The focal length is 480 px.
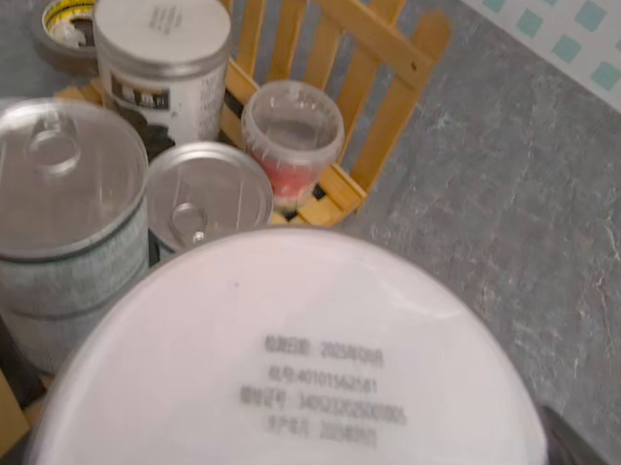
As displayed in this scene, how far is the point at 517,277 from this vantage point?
40.3cm

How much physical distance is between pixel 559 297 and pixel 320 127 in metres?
0.237

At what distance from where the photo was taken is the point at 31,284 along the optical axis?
0.592ft

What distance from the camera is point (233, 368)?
0.278 ft

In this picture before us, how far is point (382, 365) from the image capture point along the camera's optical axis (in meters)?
0.090

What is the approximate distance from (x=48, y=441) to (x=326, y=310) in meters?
0.049

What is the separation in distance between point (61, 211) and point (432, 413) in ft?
0.500

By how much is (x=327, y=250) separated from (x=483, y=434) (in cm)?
4.1

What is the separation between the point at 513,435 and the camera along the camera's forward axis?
0.282 ft

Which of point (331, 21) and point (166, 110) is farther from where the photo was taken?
point (331, 21)

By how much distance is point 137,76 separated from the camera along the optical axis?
27.0cm

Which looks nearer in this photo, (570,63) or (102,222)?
(102,222)

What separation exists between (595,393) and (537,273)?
0.291ft

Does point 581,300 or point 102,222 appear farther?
point 581,300

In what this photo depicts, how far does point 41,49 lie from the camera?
1.283ft

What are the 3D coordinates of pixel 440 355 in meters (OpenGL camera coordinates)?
(0.024, -0.021, -0.093)

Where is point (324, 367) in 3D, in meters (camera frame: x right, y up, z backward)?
(0.002, -0.022, -0.088)

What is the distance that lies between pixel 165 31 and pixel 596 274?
390 millimetres

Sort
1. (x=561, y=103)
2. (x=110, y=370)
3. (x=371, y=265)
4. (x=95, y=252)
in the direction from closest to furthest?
(x=110, y=370) → (x=371, y=265) → (x=95, y=252) → (x=561, y=103)

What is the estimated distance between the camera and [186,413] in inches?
3.12

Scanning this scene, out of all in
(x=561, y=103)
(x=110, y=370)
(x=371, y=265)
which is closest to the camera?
(x=110, y=370)

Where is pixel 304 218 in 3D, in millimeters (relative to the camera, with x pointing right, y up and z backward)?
(-5, 12, -356)

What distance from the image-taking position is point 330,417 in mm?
83
